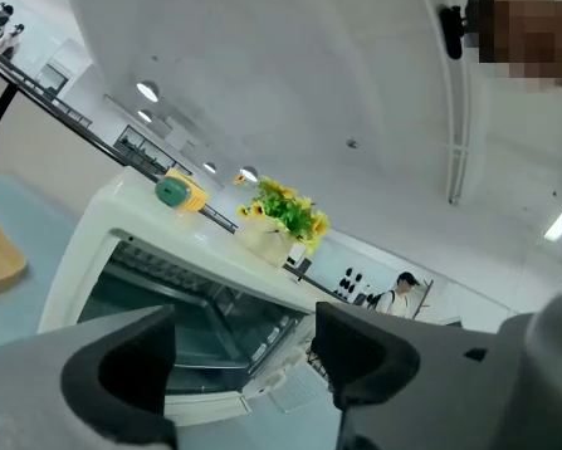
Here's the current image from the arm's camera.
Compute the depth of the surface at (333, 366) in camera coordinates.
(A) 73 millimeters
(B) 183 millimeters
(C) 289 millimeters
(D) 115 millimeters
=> A
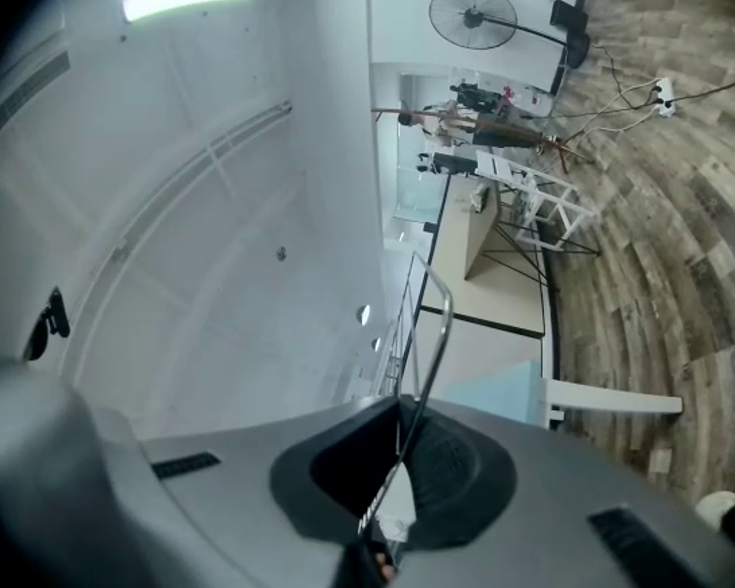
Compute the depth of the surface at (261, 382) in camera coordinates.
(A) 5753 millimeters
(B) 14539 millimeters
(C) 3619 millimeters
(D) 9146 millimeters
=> C
